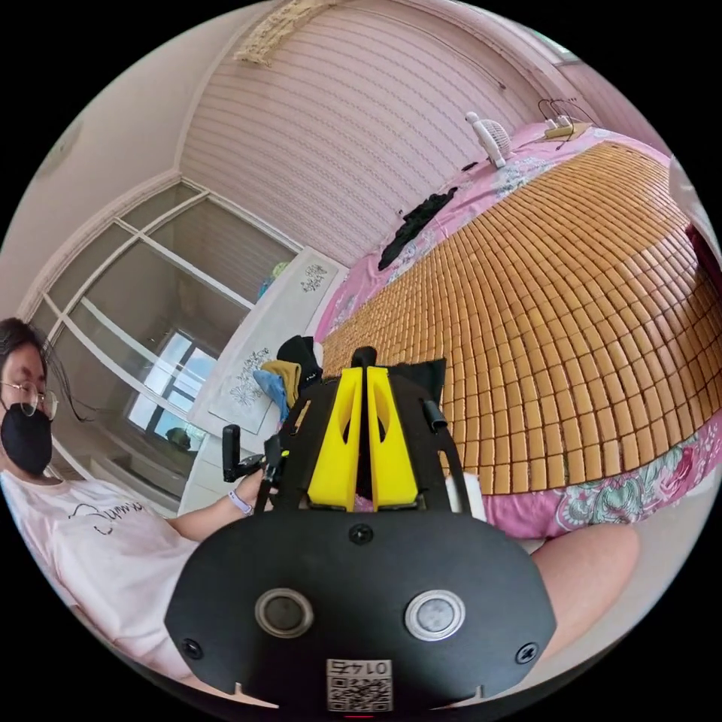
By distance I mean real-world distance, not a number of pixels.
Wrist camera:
The distance from point (306,356) to point (297,198) is 162.4 centimetres.
The distance from point (292,359) to point (353,229) is 144.2 centimetres.
The distance from point (247,447) to point (507,366) is 132.6 centimetres.
The estimated depth of point (297,198) from the camera is 151.8 centimetres.
The camera is separated from point (306,356) by 101.3 centimetres.
Seen from the camera, point (277,277) lies at a depth of 163.9 centimetres.
